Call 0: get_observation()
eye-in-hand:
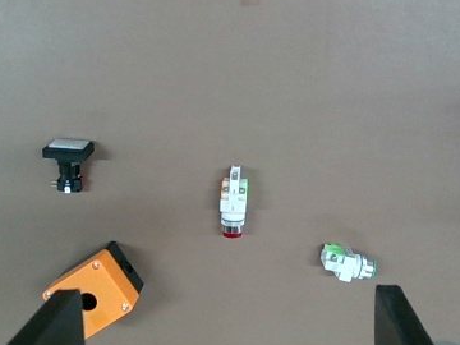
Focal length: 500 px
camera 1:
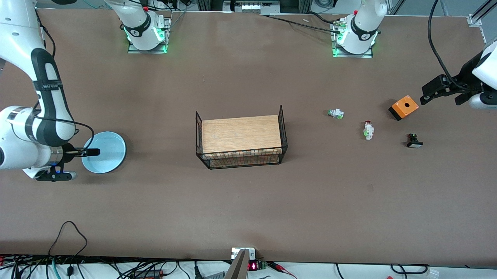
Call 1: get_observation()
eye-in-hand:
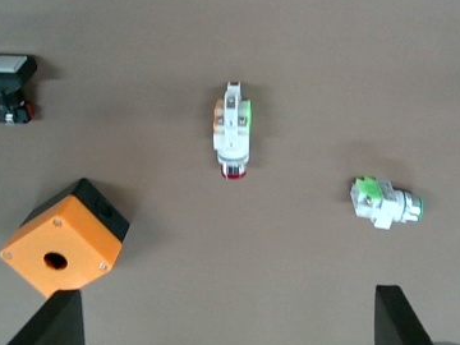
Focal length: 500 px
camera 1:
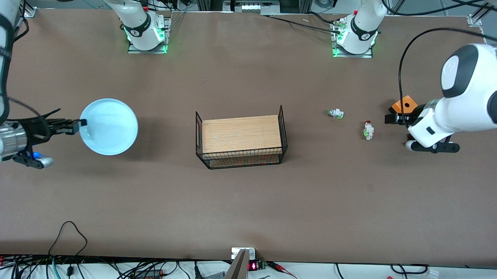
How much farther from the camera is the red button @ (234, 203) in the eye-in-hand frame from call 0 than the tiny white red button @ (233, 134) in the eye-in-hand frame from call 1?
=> 6.2 in
